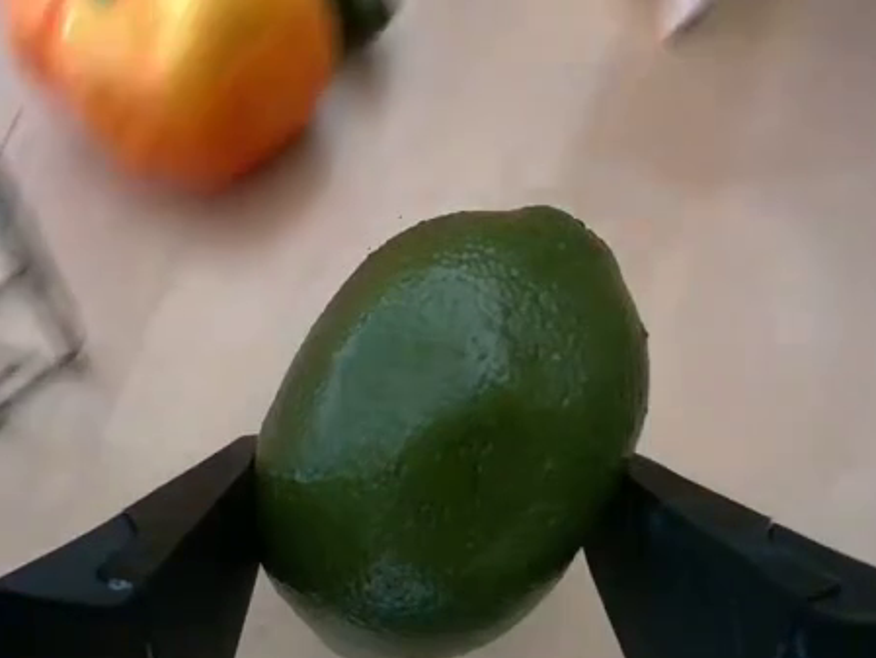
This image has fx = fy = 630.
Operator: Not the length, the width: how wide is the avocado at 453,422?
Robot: approximately 4.5 centimeters
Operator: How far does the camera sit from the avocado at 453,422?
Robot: approximately 7.6 centimeters
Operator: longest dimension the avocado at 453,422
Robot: approximately 6.9 centimeters
